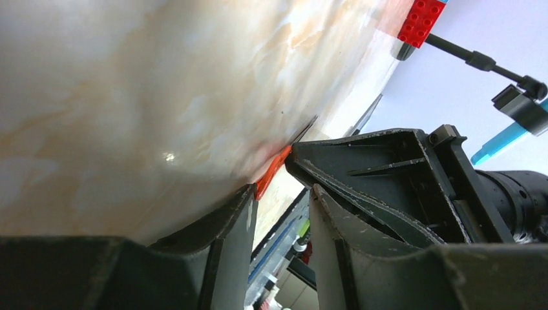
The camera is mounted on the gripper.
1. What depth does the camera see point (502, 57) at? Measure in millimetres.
625 millimetres
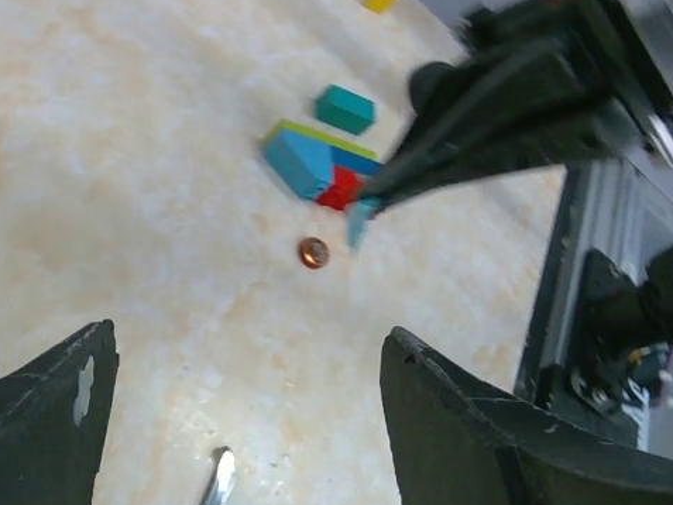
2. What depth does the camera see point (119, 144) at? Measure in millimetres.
434 millimetres
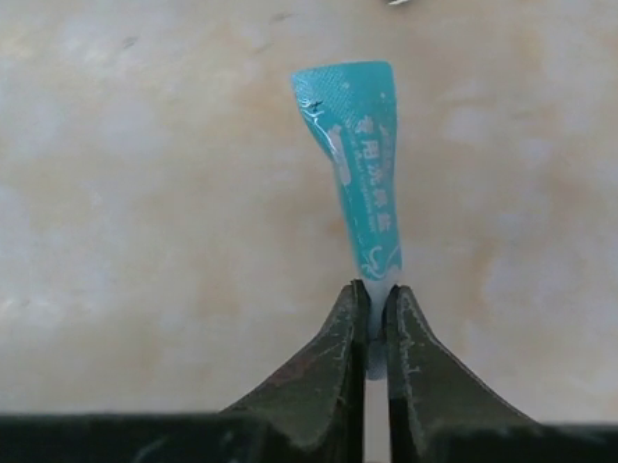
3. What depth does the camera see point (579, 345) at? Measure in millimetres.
222 millimetres
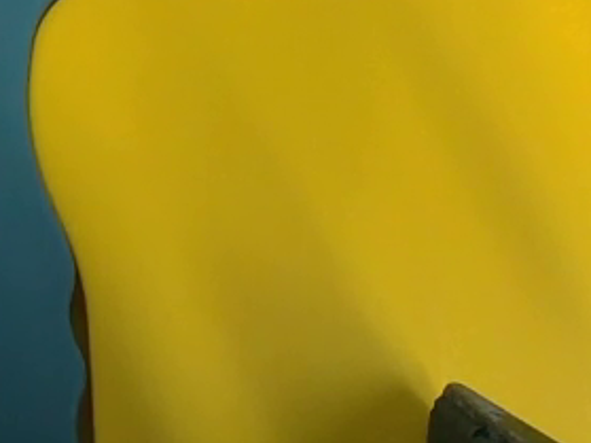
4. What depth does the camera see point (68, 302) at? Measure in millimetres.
137 millimetres
